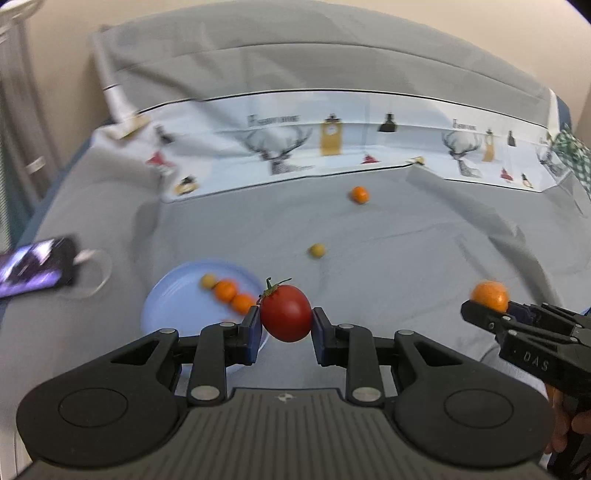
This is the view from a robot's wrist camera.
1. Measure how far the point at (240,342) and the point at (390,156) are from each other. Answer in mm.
745mm
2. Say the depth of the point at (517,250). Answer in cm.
48.8cm
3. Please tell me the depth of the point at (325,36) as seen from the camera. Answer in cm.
51.2cm
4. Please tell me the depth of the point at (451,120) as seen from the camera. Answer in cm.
66.9cm
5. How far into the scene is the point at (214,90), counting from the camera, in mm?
546mm
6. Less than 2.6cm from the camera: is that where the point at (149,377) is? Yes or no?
no
